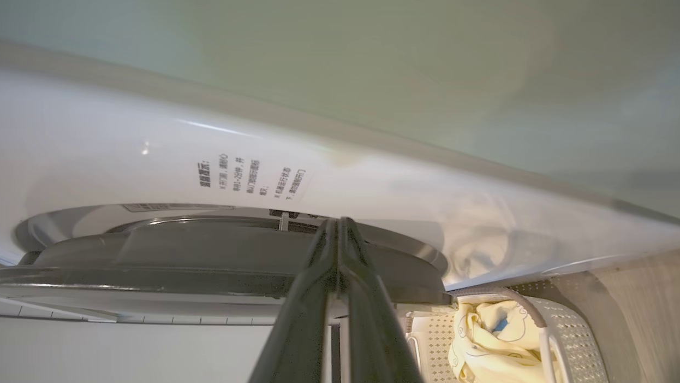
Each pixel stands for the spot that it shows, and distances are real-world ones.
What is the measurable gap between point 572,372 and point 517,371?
0.071m

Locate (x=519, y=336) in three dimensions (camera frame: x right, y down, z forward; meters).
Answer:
(0.252, 0.204, 0.362)

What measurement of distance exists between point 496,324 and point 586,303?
0.439ft

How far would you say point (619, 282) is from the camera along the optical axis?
349 millimetres

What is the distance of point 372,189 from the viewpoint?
0.110m

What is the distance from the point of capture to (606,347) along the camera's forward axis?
1.124 ft

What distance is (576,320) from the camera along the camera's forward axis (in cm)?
34.9

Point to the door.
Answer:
[210,258]

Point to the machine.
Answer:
(155,148)

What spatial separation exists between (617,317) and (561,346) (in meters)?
0.127

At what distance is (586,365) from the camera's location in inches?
12.40

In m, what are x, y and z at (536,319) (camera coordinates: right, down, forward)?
(0.236, 0.154, 0.310)

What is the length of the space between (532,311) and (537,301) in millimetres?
32

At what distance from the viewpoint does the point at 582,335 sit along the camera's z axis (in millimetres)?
343

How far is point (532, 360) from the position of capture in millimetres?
343

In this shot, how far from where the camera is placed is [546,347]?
28.6 cm
